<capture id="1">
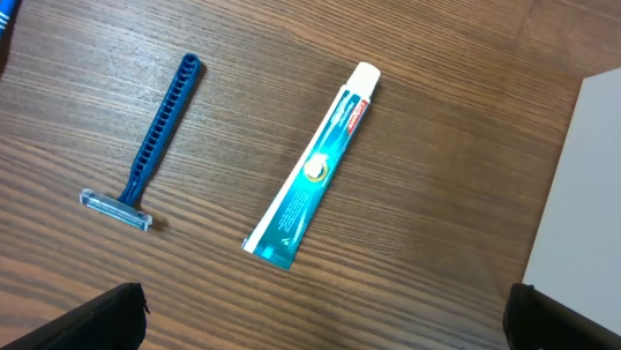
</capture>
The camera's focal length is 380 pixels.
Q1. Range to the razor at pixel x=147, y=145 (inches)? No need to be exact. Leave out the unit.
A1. 9

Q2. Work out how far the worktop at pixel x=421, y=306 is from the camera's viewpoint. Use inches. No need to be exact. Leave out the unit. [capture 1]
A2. 10

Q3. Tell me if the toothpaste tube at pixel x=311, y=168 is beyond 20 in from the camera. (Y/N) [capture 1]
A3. N

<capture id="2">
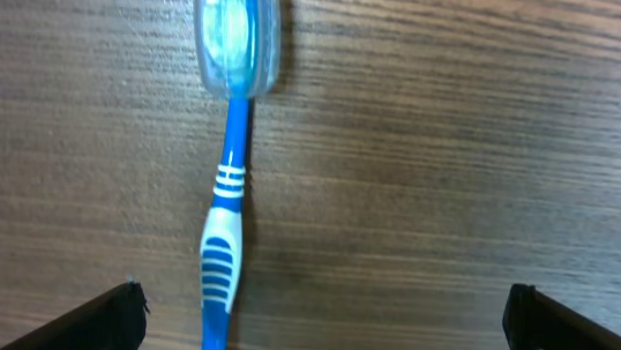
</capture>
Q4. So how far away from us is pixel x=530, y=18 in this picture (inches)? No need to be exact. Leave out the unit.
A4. 4

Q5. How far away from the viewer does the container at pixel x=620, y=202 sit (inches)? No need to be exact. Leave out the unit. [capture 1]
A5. 8

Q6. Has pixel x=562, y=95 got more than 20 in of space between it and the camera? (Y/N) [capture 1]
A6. N

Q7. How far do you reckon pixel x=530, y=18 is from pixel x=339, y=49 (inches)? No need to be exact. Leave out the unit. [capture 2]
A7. 2

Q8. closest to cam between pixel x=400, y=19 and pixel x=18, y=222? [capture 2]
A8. pixel x=400, y=19

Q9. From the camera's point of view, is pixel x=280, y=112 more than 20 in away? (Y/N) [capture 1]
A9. N

